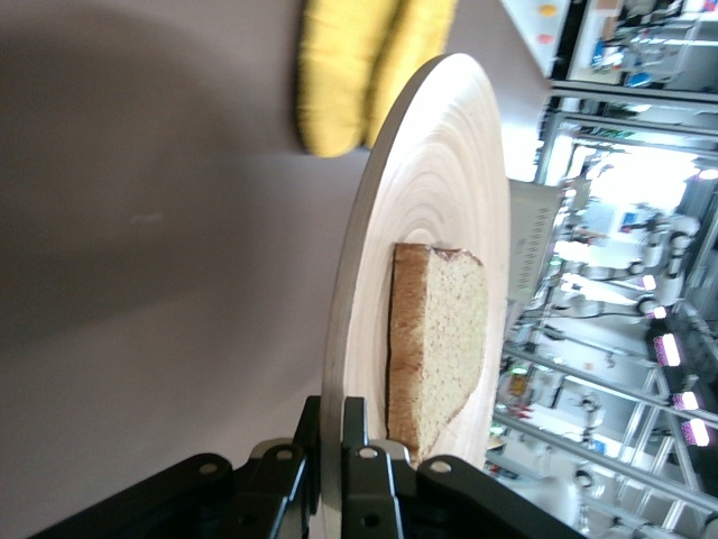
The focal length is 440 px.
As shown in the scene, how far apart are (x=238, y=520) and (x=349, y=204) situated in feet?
1.308

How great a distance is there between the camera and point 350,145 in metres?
0.399

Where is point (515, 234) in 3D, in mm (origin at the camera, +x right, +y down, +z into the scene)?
(309, -81, 876)

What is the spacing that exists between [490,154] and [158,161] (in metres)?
0.211

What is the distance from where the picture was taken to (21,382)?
0.710 feet

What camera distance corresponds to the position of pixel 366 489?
9.8 centimetres

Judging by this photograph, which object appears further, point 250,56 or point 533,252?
point 533,252

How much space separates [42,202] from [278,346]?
0.817ft

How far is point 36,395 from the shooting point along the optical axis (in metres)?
0.224

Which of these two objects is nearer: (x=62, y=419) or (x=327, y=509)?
(x=327, y=509)

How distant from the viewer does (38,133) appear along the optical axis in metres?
0.193

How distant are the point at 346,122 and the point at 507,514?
347 millimetres

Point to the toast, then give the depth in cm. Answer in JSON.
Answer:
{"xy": [438, 337], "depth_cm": 25.0}

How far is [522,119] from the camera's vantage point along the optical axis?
1176 mm

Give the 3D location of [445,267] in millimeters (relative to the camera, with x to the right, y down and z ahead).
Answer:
(48, -4, 252)

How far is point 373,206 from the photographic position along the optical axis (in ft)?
0.504

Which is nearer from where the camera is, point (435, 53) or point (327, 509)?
point (327, 509)

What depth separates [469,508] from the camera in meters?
0.097
